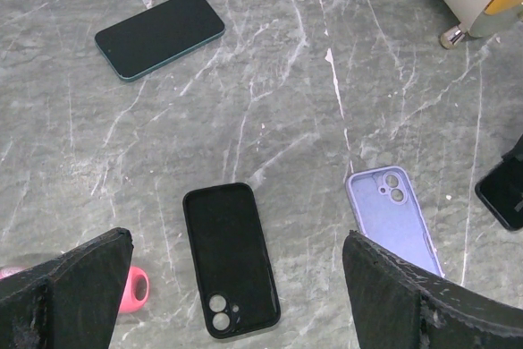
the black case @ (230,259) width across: 0.08 m
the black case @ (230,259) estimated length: 0.15 m
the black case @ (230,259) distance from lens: 0.40 m
